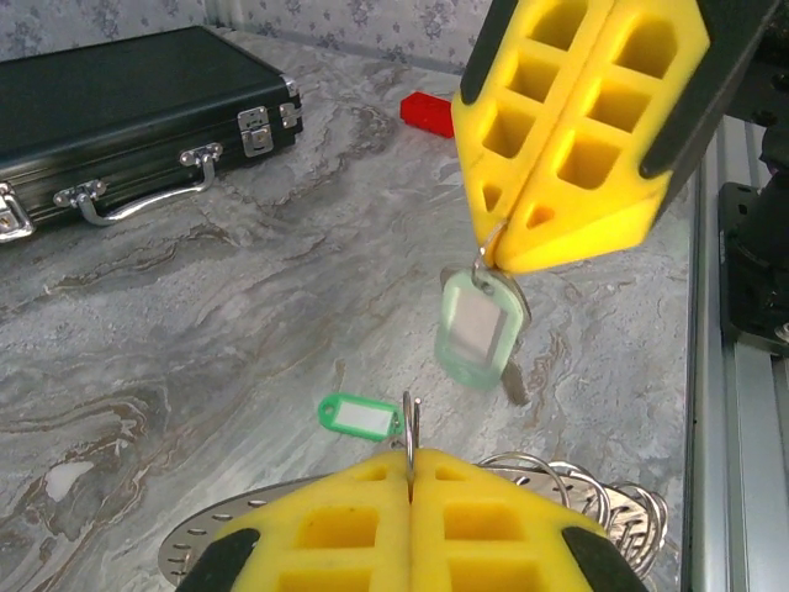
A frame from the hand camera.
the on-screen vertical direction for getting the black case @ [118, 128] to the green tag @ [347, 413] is down
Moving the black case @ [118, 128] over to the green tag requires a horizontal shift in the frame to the right.
